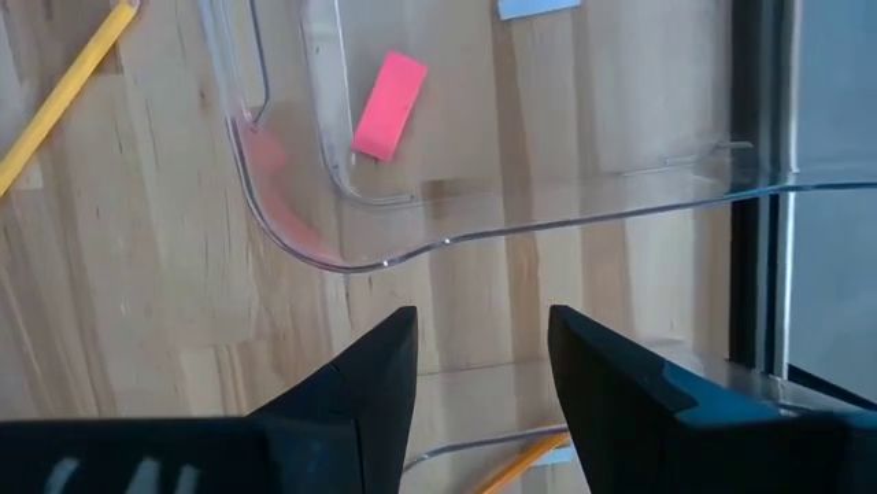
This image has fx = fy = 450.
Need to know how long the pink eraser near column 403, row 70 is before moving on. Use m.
~0.05 m

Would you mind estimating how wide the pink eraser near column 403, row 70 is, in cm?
~2 cm

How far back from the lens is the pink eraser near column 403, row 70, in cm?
~22 cm

